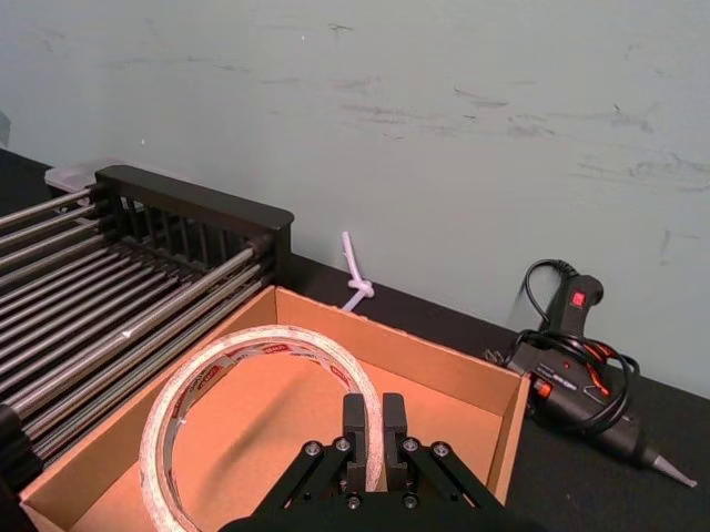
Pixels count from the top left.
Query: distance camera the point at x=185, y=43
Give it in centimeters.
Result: I'd say 42.9 centimeters.
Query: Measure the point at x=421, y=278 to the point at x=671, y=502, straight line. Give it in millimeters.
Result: Roughly 240 millimeters.
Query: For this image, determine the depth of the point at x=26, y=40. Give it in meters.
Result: The point at x=26, y=40 sits about 0.555 meters away.
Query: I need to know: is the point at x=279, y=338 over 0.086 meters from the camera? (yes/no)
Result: yes
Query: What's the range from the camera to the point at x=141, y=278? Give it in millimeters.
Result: That's 397 millimeters.
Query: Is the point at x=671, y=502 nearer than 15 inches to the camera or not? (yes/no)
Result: yes
